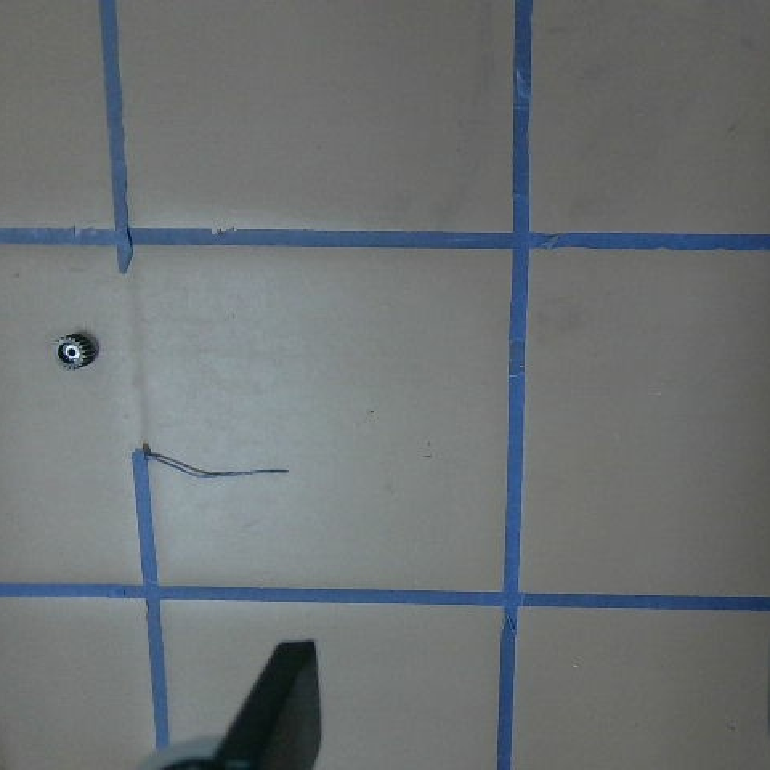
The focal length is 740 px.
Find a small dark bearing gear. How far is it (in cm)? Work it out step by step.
Pixel: (76, 348)
Edges: (57, 357), (96, 343)
Span in pixels = √((96 − 57)² + (357 − 343)²) = 41 px
True span ≈ 2.6 cm
Distance = focal length × true span ÷ span in pixels = 740 × 2.6 ÷ 41 = 46.9 cm
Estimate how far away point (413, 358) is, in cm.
47.5
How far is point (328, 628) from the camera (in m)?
0.513
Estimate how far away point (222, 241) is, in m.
0.461
